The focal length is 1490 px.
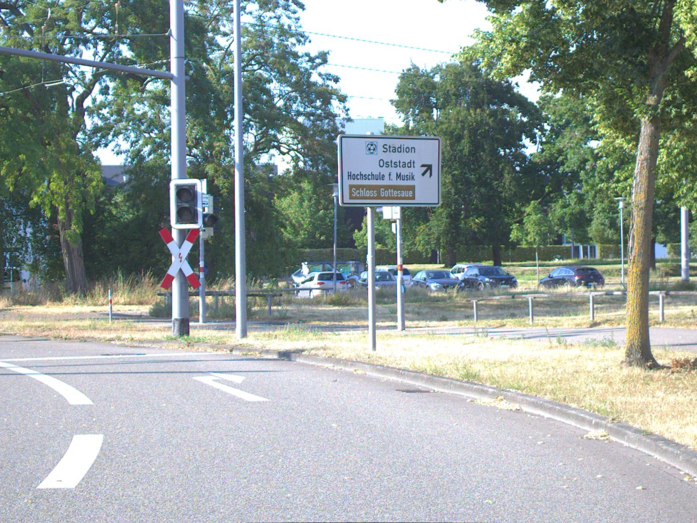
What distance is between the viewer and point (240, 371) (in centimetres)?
2119

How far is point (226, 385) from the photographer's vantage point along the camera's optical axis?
1856 centimetres

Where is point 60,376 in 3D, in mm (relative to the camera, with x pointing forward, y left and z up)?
(20290, 3912, -1550)

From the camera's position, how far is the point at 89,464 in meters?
11.1

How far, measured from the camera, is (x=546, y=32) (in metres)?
19.3

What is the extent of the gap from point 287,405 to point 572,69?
7111mm

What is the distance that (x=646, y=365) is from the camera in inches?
712

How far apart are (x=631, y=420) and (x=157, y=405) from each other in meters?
5.37

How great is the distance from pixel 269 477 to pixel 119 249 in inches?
2040

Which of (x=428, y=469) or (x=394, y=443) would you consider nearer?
(x=428, y=469)

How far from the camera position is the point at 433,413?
15.0 meters

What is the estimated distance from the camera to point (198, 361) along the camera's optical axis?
924 inches

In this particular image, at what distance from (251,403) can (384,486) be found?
20.3 ft

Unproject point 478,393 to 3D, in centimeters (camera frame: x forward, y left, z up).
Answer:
(1702, -148, -149)

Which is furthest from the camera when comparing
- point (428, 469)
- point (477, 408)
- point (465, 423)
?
point (477, 408)

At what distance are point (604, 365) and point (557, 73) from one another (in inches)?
166

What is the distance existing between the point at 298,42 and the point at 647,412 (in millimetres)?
47215

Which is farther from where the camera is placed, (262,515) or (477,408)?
(477,408)

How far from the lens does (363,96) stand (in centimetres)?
5724

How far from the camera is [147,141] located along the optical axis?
5712 cm

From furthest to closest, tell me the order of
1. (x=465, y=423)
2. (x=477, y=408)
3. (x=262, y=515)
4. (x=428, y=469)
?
(x=477, y=408)
(x=465, y=423)
(x=428, y=469)
(x=262, y=515)

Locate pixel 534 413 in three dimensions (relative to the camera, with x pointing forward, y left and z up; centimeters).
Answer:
(1507, -188, -153)

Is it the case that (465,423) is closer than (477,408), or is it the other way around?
(465,423)
